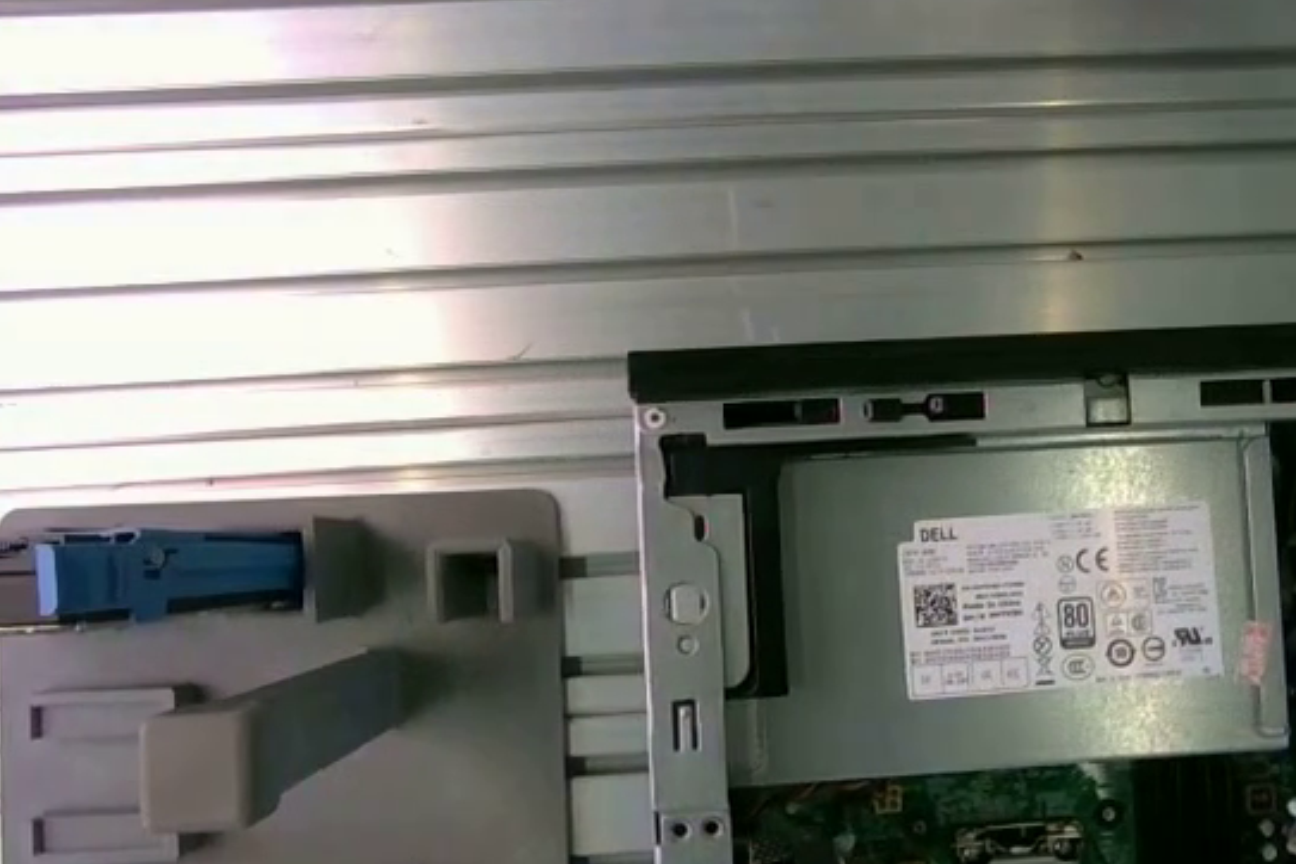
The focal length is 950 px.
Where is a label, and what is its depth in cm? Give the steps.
Pixel: (1020, 602)
Edge pixels: (904, 611), (1215, 587)
Size in pixels = √((1215 − 904)² + (611 − 587)²) = 312 px
Real size ≈ 7.6 cm
Depth = focal length × real size / size in pixels = 950 × 7.6 / 312 = 23.1 cm
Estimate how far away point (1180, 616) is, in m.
0.227
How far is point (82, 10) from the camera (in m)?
0.378
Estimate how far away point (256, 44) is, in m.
0.380
